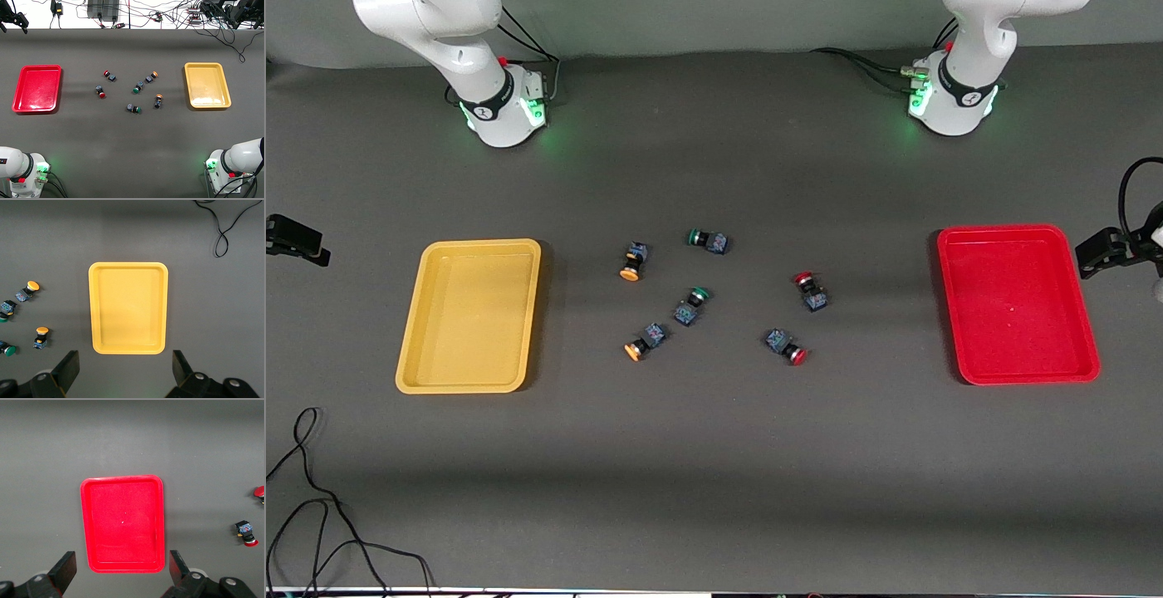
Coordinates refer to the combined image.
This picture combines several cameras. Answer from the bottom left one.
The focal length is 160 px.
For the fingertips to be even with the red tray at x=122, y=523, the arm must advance 38.6 cm.
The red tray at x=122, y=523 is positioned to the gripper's left.
